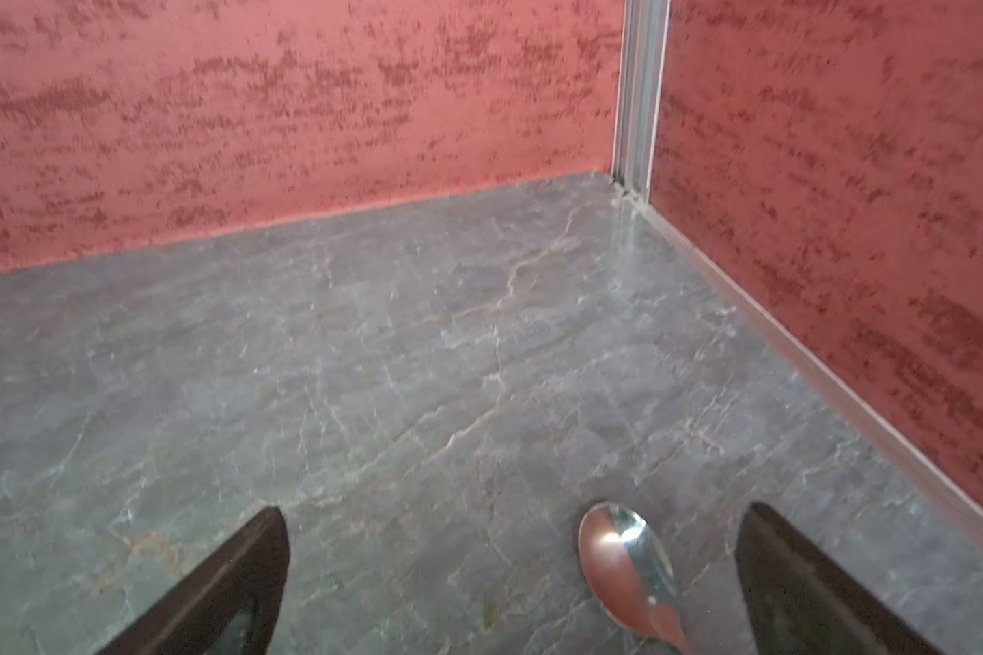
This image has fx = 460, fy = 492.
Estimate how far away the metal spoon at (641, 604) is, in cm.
18.1
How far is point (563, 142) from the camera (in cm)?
52.1
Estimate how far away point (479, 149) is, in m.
0.50
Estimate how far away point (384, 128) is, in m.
0.46
